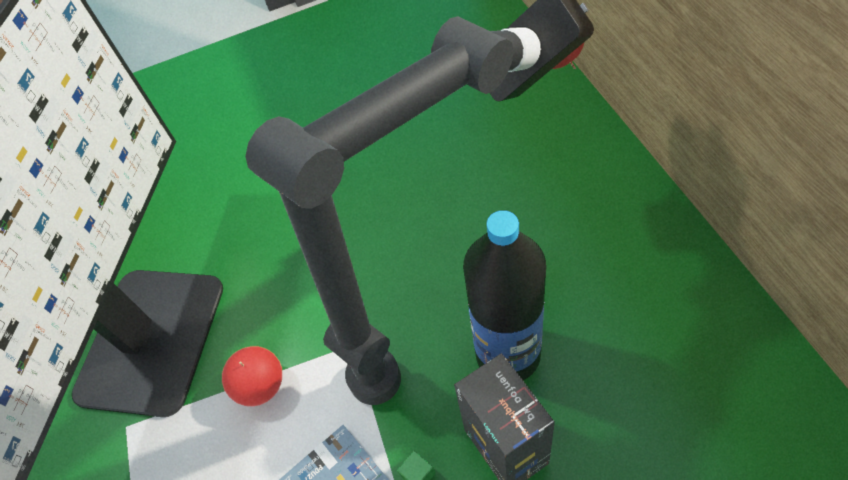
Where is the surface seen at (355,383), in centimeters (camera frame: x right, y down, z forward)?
(-8.9, 18.6, 87.6)

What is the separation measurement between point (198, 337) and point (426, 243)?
0.358 m

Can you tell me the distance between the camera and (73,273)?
31.87 inches

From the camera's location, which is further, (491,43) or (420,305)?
(420,305)

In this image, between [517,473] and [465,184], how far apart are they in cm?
47.1

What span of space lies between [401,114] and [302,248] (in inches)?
6.11

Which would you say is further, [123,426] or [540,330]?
[123,426]

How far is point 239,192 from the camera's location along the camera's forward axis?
1122mm

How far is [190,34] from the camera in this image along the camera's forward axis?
96.68 inches

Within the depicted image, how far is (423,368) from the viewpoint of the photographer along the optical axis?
2.998ft

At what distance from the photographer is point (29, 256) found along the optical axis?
2.425 feet

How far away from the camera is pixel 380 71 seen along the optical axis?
1.238 m

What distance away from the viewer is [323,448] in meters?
0.856

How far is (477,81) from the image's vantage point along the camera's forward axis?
0.626 meters

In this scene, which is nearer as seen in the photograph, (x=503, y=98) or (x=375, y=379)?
(x=503, y=98)

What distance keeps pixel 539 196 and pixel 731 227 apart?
275 mm

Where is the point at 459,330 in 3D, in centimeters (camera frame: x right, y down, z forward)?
(4.9, 12.6, 93.8)
